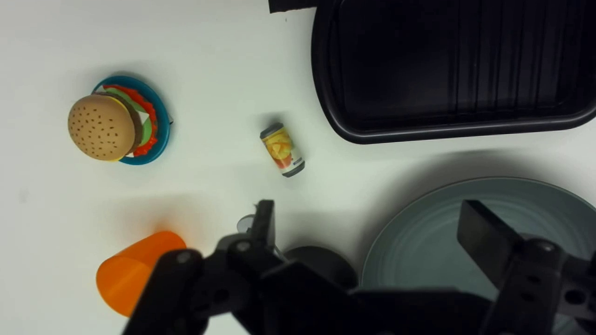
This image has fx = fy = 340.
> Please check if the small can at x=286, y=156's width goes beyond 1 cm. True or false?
True
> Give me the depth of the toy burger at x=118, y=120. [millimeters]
Roughly 322 mm
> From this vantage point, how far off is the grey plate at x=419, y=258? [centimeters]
Roughly 37.8 cm
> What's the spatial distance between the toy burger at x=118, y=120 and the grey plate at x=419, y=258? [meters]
Roughly 0.340 m
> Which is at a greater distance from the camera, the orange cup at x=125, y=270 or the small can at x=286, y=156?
The orange cup
